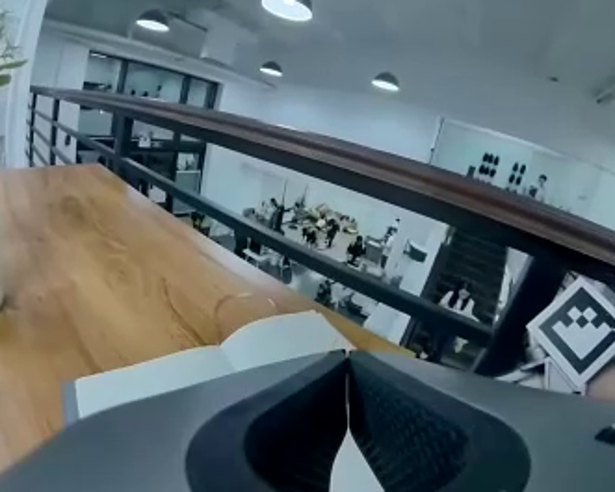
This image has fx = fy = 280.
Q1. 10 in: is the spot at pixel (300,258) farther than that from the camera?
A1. yes

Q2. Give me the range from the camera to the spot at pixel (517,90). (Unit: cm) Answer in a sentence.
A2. The z-distance from the camera to the spot at pixel (517,90) is 375.0 cm.

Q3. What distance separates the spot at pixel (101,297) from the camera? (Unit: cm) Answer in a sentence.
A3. The camera sees the spot at pixel (101,297) at a depth of 31.5 cm.

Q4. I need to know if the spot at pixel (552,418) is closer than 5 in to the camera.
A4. yes

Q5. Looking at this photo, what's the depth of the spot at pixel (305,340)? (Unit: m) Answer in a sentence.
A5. The distance between the lens and the spot at pixel (305,340) is 0.324 m.

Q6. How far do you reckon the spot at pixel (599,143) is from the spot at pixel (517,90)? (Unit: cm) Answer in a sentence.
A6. The direct distance between the spot at pixel (599,143) and the spot at pixel (517,90) works out to 194.6 cm.

